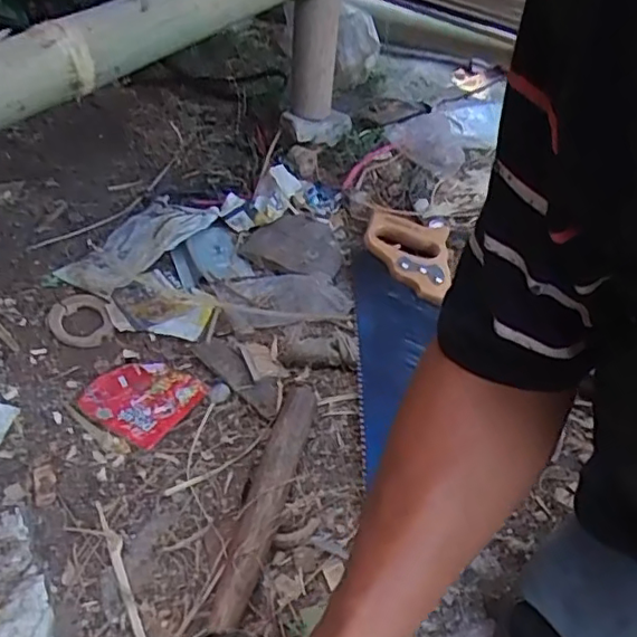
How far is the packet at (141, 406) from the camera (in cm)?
66.6
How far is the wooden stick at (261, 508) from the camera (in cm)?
57.2
